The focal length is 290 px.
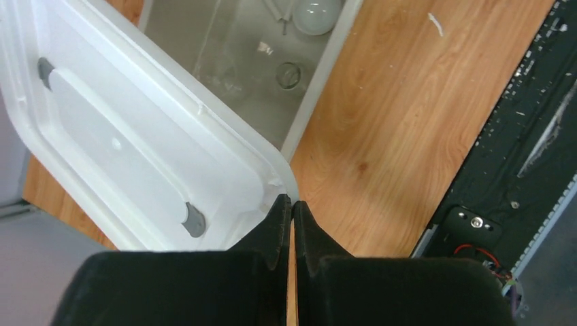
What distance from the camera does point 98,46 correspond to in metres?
0.178

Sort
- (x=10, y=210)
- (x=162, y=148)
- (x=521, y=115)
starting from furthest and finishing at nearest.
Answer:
(x=10, y=210)
(x=521, y=115)
(x=162, y=148)

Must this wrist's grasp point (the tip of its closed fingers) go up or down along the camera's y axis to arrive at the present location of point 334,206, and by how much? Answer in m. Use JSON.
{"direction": "down", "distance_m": 0.043}

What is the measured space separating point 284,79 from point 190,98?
0.289 m

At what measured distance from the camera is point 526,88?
36.0 cm

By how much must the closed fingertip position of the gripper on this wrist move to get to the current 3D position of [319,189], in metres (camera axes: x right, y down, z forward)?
(0.039, 0.016, 0.293)

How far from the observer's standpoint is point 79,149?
0.247m

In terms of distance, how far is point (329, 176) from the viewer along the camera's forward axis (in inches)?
17.18

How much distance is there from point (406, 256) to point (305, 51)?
1.081 feet

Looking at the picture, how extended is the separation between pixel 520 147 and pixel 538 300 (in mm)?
208

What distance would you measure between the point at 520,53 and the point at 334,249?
0.413 m

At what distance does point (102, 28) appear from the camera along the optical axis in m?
0.172

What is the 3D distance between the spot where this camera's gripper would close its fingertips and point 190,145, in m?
0.070

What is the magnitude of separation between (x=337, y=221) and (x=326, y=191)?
50mm

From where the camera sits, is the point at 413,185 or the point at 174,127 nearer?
the point at 174,127

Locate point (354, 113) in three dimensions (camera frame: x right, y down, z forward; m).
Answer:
(0.086, -0.075, 0.415)

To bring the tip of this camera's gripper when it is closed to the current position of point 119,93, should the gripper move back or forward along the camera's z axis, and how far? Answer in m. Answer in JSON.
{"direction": "forward", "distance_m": 0.040}

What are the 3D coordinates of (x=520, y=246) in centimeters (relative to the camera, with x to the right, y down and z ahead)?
(29.9, 10.7, 38.2)

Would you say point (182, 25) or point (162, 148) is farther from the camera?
point (182, 25)

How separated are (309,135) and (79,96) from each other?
0.937 feet

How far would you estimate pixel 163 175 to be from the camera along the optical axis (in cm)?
19.8

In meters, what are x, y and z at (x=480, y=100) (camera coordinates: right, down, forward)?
(0.240, -0.084, 0.374)

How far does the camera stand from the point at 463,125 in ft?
1.257

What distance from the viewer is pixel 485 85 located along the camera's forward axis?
1.215ft

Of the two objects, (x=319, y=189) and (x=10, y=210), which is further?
(x=10, y=210)

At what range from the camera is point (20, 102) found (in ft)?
0.782

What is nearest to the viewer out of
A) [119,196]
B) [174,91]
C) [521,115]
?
[174,91]
